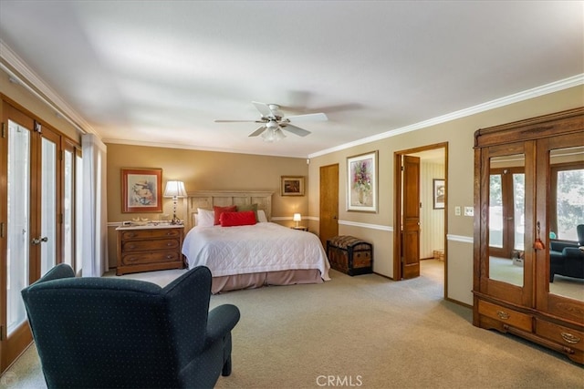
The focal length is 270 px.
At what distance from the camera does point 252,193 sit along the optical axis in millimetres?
6391

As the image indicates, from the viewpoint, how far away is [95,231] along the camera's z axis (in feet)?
13.7

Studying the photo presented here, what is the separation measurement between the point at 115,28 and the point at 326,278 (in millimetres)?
4031

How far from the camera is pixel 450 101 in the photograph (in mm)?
3170

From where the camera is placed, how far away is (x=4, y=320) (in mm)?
2105

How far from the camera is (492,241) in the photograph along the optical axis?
2.87 metres

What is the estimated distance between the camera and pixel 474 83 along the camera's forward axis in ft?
8.73

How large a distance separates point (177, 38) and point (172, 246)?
4.00 m

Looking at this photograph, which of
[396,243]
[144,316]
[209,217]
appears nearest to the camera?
[144,316]

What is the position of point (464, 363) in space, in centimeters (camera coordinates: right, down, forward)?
(143, 140, 227)

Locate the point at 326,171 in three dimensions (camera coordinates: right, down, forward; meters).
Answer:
(0.81, -0.54, 6.53)

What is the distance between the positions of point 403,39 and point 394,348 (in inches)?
101

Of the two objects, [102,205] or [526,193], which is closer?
[526,193]

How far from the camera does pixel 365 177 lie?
5180 millimetres

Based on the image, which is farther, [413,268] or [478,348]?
[413,268]

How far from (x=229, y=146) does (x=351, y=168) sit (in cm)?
261

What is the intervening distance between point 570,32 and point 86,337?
3.36 metres

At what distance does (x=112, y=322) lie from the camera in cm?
120

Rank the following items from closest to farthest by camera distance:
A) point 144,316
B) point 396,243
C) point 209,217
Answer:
point 144,316
point 396,243
point 209,217

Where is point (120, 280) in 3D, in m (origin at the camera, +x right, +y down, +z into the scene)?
(-0.73, 0.37, 1.17)

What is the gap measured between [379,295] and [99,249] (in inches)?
169

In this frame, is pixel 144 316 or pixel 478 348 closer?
pixel 144 316

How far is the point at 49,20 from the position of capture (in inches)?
68.1
